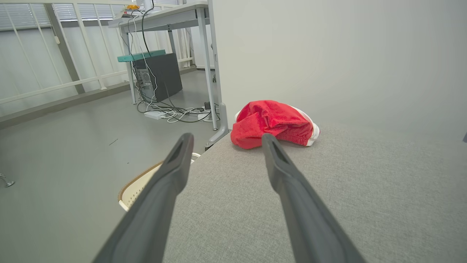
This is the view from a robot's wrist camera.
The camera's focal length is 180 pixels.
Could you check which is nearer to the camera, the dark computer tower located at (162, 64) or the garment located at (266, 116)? The garment.
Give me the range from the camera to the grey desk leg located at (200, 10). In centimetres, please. Roughly 99.1 centimetres.
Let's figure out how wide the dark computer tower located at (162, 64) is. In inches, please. Roughly 17.1 inches.
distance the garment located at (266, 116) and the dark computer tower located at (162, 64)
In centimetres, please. Roughly 180.0 centimetres.
